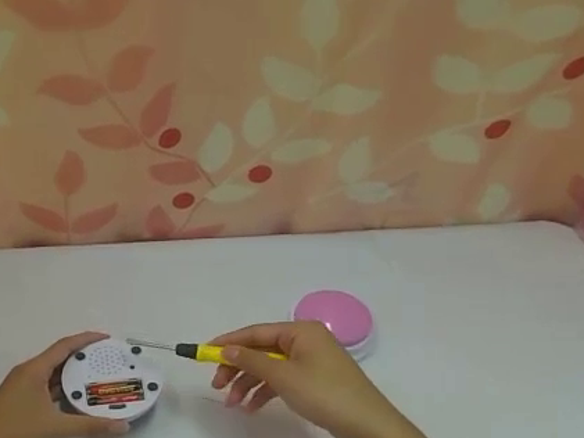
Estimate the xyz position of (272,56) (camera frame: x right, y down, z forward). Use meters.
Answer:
(-0.021, -0.157, 0.626)

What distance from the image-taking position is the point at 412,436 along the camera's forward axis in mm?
454

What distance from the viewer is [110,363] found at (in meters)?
0.546

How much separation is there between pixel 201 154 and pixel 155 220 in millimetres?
102

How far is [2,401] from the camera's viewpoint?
0.463 meters

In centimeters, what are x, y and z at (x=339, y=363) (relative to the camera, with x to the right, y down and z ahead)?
(3.4, 11.5, 48.4)

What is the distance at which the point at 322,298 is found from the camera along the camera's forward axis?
0.677 metres

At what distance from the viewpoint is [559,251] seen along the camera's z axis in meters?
0.842

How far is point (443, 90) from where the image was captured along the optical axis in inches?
27.50

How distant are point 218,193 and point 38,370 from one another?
0.306m

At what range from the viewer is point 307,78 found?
2.131 ft

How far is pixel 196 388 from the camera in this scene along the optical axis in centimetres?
58.7

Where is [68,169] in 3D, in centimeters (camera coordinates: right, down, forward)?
(-22.1, -6.0, 64.3)

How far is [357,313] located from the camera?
26.11 inches
